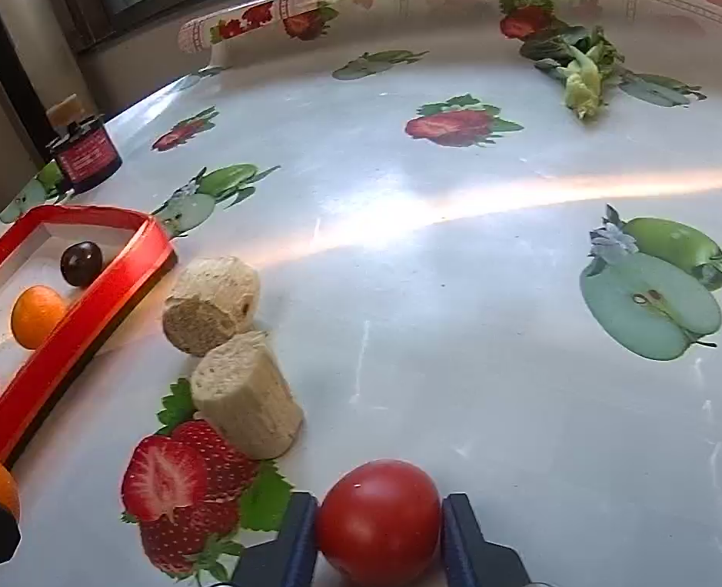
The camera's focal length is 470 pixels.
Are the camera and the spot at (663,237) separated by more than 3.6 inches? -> yes
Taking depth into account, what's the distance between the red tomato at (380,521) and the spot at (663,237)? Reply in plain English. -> The red tomato at (380,521) and the spot at (663,237) sit about 7.0 inches from each other.
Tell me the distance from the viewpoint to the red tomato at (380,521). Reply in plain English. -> The distance between the lens and the red tomato at (380,521) is 3.9 inches.
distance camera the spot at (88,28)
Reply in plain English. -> Looking through the camera, the spot at (88,28) is about 62.9 inches away.
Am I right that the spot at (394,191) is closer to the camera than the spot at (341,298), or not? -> no
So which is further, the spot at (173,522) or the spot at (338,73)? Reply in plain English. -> Between the spot at (173,522) and the spot at (338,73), the more distant from the lens is the spot at (338,73).
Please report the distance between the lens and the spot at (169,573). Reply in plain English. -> The depth of the spot at (169,573) is 4.8 inches.
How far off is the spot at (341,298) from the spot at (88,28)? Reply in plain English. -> A straight line from the spot at (88,28) to the spot at (341,298) would be 86.9 inches long.
